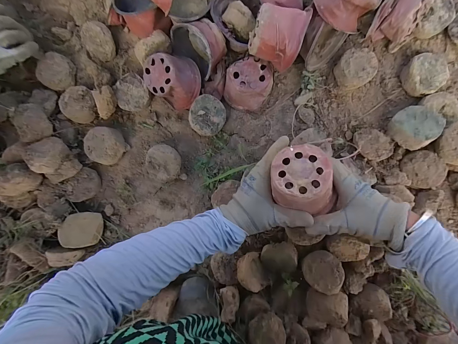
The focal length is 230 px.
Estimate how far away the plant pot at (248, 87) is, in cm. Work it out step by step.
Opposite edges: (249, 56), (249, 111)
True size ≈ 10.4 cm
Size in pixels = 111 - 56 = 55 px
Distance from the camera = focal length * true size / size in pixels = 230 * 10.4 / 55 = 43.5 cm
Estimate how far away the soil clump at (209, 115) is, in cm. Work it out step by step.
Opposite edges: (207, 94), (207, 136)
True size ≈ 8.4 cm
Size in pixels = 136 - 94 = 42 px
Distance from the camera = focal length * true size / size in pixels = 230 * 8.4 / 42 = 46.0 cm
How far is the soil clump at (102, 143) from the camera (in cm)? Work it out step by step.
Opposite edges: (83, 145), (126, 146)
True size ≈ 8.8 cm
Size in pixels = sqrt((126 - 83)^2 + (146 - 145)^2) = 43 px
Distance from the camera = focal length * true size / size in pixels = 230 * 8.8 / 43 = 47.1 cm
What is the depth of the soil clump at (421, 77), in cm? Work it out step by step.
Opposite edges: (400, 74), (449, 74)
True size ≈ 9.3 cm
Size in pixels = 449 - 400 = 49 px
Distance from the camera = focal length * true size / size in pixels = 230 * 9.3 / 49 = 43.7 cm
